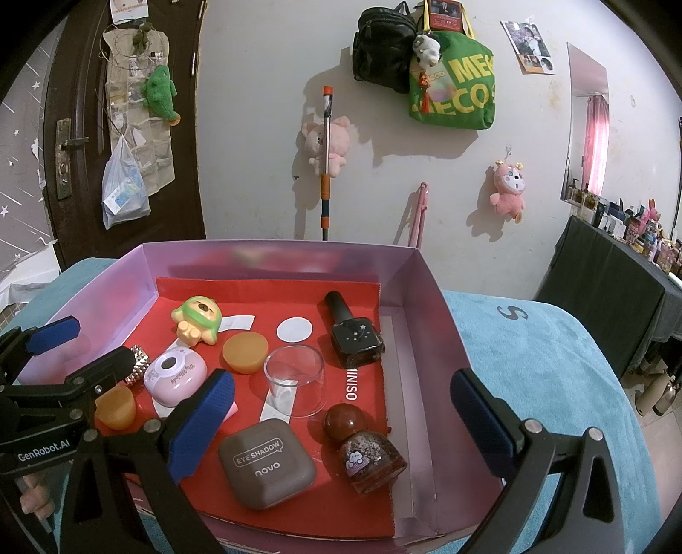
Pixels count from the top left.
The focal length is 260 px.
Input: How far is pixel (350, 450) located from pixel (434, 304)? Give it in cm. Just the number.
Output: 11.0
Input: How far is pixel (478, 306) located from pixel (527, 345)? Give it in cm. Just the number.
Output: 7.8
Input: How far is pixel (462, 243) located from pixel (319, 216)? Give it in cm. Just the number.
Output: 65.0
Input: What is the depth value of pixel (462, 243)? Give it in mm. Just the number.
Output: 1063
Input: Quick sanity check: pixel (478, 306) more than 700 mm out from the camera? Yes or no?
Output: No.
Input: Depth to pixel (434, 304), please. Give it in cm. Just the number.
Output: 17.4
